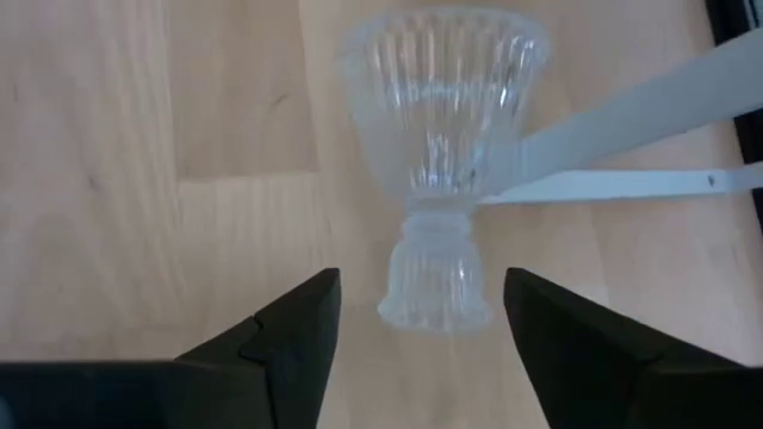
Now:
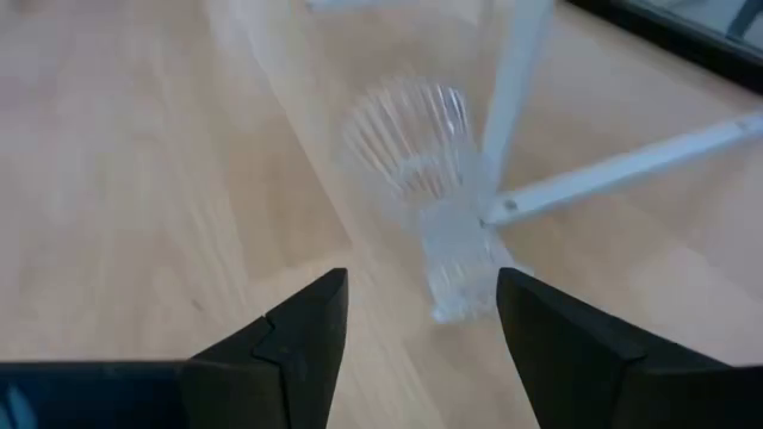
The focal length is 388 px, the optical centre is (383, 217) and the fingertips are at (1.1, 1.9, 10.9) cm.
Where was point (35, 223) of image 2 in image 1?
out of view
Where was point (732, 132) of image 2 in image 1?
[702, 186]
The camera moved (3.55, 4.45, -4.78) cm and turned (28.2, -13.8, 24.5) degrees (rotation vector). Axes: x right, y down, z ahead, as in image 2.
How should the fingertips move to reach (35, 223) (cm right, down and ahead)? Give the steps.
Match in image 1: out of view, so can't triangulate
Depth: about 20.3 cm
Right of the camera: about -18.5 cm
Down from the camera: about 0.3 cm
From the fingertips = (right, down, depth) - fingertips = (-18.5, 0.3, 20.3) - (1.1, 1.9, 10.9) = (-19.6, -1.6, 9.4) cm
Between the fingers? no
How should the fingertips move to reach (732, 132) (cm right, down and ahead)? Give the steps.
Match in image 1: (702, 186)
Lens distortion: small
With the camera's turn undone = (702, 186) rotated by (-28.2, 13.8, -24.5) degrees = (881, 202)
Disparity in x = 881 - 732 = 149 px
Pixels from centre = 881 - 383 = 498 px
Depth = (focal length * move right - pixels from centre * move ahead) / disparity = (388 * 3.55 - 498 * (-4.78)) / 149 = (1377.4 - (-2380.44)) / 149 = 3757.84 / 149 = 25.2 cm
Right of the camera: about 23.0 cm
Down from the camera: about -5.6 cm
From the fingertips = (right, down, depth) - fingertips = (23.0, -5.6, 25.2) - (1.1, 1.9, 10.9) = (21.9, -7.5, 14.3) cm
Between the fingers? no
